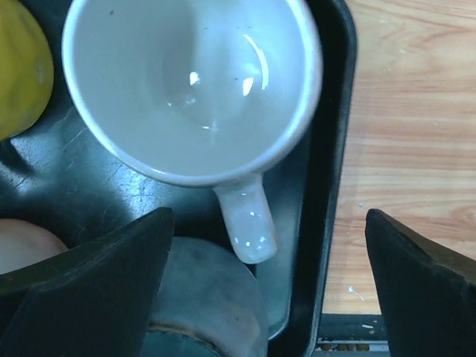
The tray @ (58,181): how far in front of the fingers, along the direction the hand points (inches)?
1.7
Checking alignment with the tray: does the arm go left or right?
left
